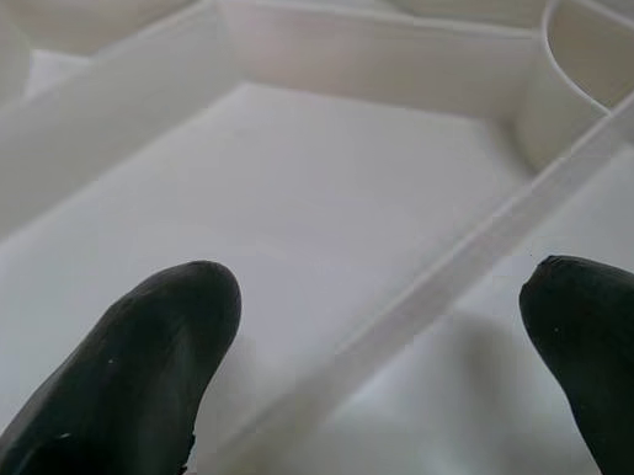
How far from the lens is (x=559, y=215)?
13.5 centimetres

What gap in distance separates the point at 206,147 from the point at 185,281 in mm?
101

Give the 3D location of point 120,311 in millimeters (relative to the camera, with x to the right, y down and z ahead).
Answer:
(-28, 11, 74)

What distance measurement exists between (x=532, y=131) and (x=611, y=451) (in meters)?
0.109

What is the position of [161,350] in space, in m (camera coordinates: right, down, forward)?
(-0.021, 0.016, 0.070)

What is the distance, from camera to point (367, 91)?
0.180m

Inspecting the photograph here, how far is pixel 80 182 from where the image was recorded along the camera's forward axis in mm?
168

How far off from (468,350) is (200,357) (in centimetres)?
6.8

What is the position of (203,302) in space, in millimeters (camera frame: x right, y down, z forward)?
(-19, 11, 86)

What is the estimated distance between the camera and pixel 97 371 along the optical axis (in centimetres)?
6.3

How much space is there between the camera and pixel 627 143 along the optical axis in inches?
5.59

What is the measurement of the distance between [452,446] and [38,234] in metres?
0.135

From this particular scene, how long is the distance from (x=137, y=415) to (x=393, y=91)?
0.144m

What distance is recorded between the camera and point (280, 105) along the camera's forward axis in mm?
184

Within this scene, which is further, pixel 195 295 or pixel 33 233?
pixel 33 233

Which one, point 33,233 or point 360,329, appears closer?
point 360,329

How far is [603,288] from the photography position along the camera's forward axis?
0.246ft

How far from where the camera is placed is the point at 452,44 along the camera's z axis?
161 millimetres

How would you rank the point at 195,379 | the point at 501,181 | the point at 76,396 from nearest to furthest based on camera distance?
the point at 76,396 < the point at 195,379 < the point at 501,181

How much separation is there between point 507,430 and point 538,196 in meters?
0.062

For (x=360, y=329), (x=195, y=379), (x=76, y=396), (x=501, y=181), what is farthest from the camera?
(x=501, y=181)

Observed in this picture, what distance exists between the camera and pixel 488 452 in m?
0.109
